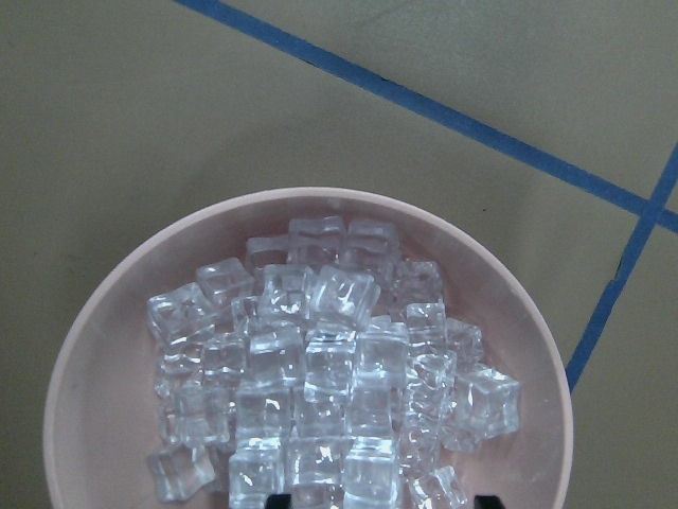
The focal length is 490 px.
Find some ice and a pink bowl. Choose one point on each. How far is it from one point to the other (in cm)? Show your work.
Ice: at (180, 469), depth ≈ 23.5 cm
Pink bowl: at (100, 413), depth ≈ 21.0 cm
Difference in the image plane ≈ 4.4 cm
Depth difference = 23.5 - 21.0 = 2.5 cm
Total distance = √(difference in the image plane² + depth difference²) = √(4.4² + 2.5²) = 5.1 cm
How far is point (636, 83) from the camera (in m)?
0.27
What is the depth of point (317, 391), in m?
0.22
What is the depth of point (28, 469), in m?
0.28
